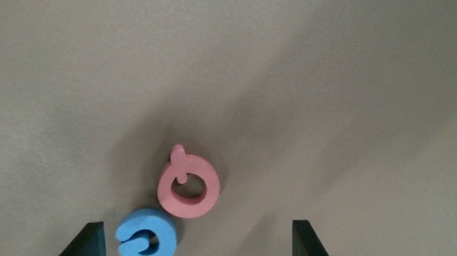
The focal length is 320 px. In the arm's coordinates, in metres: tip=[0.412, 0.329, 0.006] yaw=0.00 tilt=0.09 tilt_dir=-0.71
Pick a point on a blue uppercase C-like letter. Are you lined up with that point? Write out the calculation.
Blue uppercase C-like letter: at (144, 224)
Spot straight below the gripper: (198, 219)
Offset right in the image: about -0.029 m
Offset up in the image: about -0.001 m
Image right, in the arm's axes = (cos(yaw), sin(yaw)) = (cos(0.00), sin(0.00)) = (1.000, 0.000)
Image up, in the arm's axes = (-sin(yaw), cos(yaw)) = (0.000, 1.000)
Move = offset right * image right + offset up * image up = -0.029 * (1.000, 0.000) + (-0.001) * (0.000, 1.000) = (-0.029, -0.001) m
Goal = tip + move = (0.412, 0.329) + (-0.029, -0.001) = (0.383, 0.328) m
Length of the move = sqrt((-0.029)^2 + (-0.001)^2) = 0.029 m
Lined up (within 0.02 m)? 0.029 >= 0.02, so no
